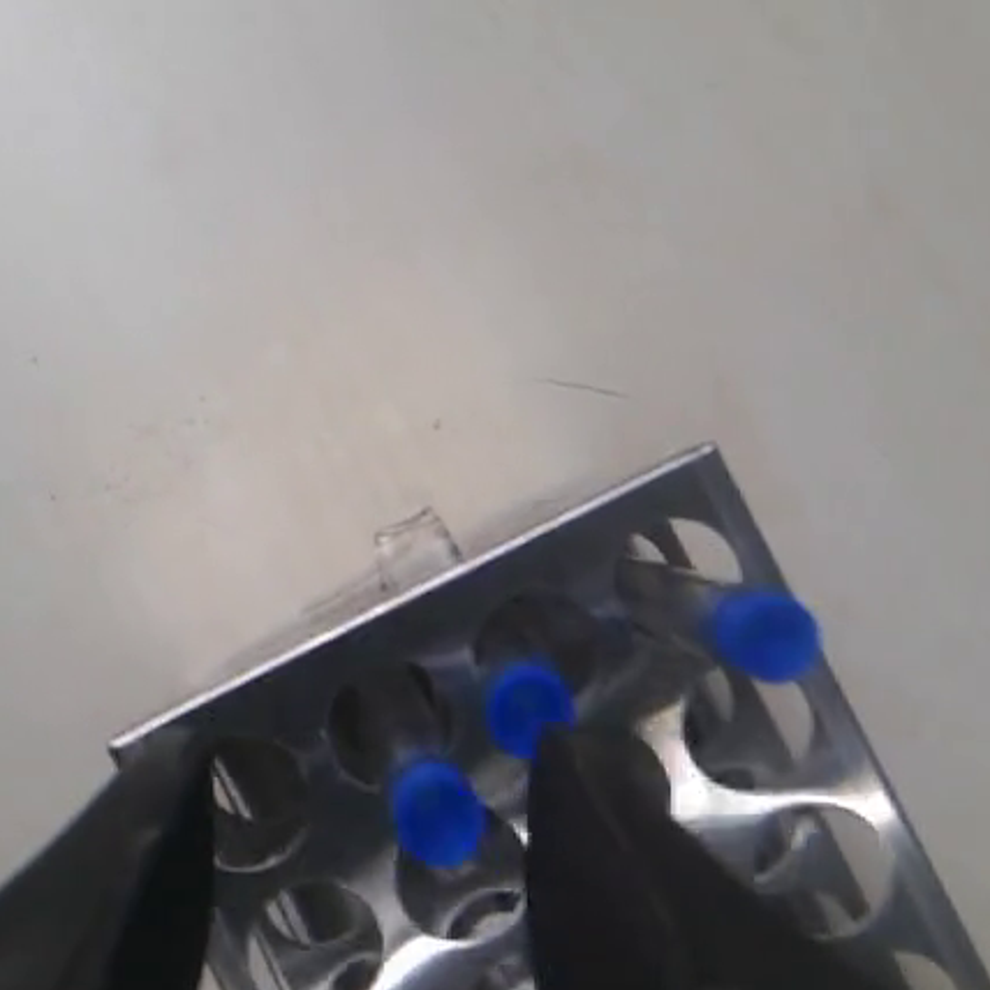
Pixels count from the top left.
To bring the tool in line with the blue cap at 530,699, nudge it right.
